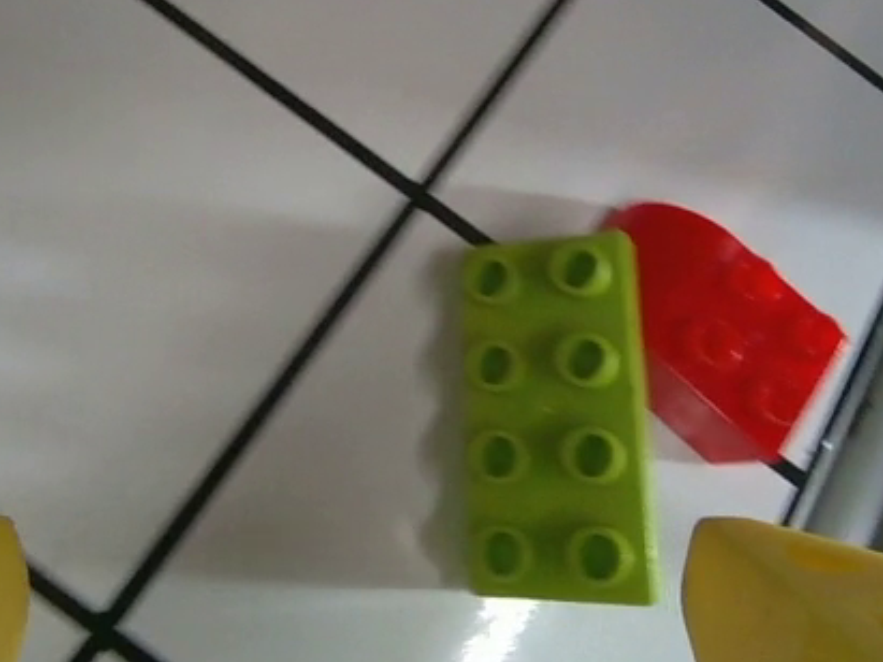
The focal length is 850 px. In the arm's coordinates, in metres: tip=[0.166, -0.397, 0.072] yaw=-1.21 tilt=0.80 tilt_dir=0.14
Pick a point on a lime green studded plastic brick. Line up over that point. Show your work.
Lime green studded plastic brick: at (559, 418)
Going straight down, the gripper lands at: (273, 547)
Error right in the image ≈ 0.047 m
Error up in the image ≈ 0.022 m
Image right, in the arm's axes = (cos(yaw), sin(yaw)) = (cos(-1.21), sin(-1.21)) = (0.353, -0.936)
Image up, in the arm's axes = (-sin(yaw), cos(yaw)) = (0.936, 0.353)
Move = error right * image right + error up * image up = 0.047 * (0.353, -0.936) + 0.022 * (0.936, 0.353) = (0.037, -0.036) m
Target = tip + move = (0.166, -0.397) + (0.037, -0.036) = (0.203, -0.433) m
Length of the move = sqrt(0.037^2 + (-0.036)^2) = 0.052 m
Lined up already (within 0.02 m)? 0.052 >= 0.02, so no
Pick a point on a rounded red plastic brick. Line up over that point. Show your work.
Rounded red plastic brick: at (731, 336)
Going straight down, the gripper lands at: (273, 547)
Error right in the image ≈ 0.081 m
Error up in the image ≈ 0.038 m
Image right, in the arm's axes = (cos(yaw), sin(yaw)) = (cos(-1.21), sin(-1.21)) = (0.353, -0.936)
Image up, in the arm's axes = (-sin(yaw), cos(yaw)) = (0.936, 0.353)
Move = error right * image right + error up * image up = 0.081 * (0.353, -0.936) + 0.038 * (0.936, 0.353) = (0.064, -0.062) m
Target = tip + move = (0.166, -0.397) + (0.064, -0.062) = (0.230, -0.459) m
Length of the move = sqrt(0.064^2 + (-0.062)^2) = 0.089 m
Lined up already (within 0.02 m)? 0.089 >= 0.02, so no
